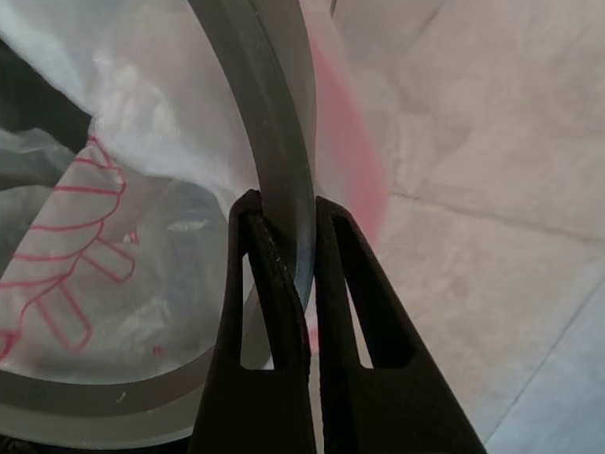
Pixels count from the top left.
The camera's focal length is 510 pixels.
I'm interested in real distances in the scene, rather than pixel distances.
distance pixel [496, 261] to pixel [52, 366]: 16.1 inches.
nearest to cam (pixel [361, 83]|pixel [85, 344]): Pixel [85, 344].
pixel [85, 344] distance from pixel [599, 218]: 17.1 inches.
